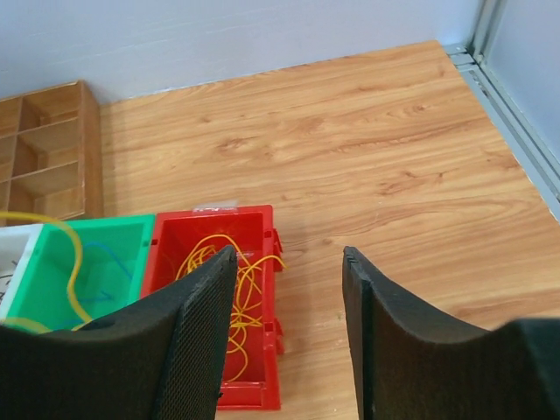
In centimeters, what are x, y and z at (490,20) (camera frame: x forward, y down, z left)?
(56.7, -30.0, -33.3)

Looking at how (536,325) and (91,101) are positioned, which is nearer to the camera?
(536,325)

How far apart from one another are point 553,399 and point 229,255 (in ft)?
0.377

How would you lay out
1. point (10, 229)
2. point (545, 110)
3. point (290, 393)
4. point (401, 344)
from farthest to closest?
point (545, 110)
point (10, 229)
point (290, 393)
point (401, 344)

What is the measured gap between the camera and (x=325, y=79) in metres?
0.592

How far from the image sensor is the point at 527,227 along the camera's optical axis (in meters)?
0.405

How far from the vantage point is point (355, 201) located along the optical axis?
1.504 feet

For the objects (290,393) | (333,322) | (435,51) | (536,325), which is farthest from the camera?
(435,51)

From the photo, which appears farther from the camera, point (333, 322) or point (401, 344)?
point (333, 322)

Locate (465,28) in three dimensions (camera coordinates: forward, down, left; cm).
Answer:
(59.9, -30.2, -30.8)

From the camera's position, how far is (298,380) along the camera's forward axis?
35.8 cm

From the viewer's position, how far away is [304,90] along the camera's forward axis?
0.585 metres

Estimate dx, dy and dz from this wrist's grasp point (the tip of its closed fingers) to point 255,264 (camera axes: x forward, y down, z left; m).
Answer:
(0.263, 0.041, 0.031)

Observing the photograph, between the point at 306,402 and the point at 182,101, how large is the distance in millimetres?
472

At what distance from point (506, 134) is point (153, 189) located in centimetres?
49.1

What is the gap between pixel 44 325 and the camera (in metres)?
0.382

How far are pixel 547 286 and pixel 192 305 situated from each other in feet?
1.341

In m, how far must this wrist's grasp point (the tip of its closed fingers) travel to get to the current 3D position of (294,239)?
0.294

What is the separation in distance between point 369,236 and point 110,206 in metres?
0.338

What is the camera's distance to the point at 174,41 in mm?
562

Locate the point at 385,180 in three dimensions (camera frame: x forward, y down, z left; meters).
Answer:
(0.470, -0.037, -0.134)

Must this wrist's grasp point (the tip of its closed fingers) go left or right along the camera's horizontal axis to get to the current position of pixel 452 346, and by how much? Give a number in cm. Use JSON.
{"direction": "right", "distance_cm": 1.6}

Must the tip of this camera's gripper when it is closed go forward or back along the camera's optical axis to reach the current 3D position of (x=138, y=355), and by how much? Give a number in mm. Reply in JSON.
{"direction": "back", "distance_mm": 86}

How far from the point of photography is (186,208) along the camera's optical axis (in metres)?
0.491

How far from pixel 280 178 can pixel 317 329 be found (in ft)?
0.667

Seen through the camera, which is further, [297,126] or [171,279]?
[297,126]

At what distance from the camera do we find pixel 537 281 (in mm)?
372
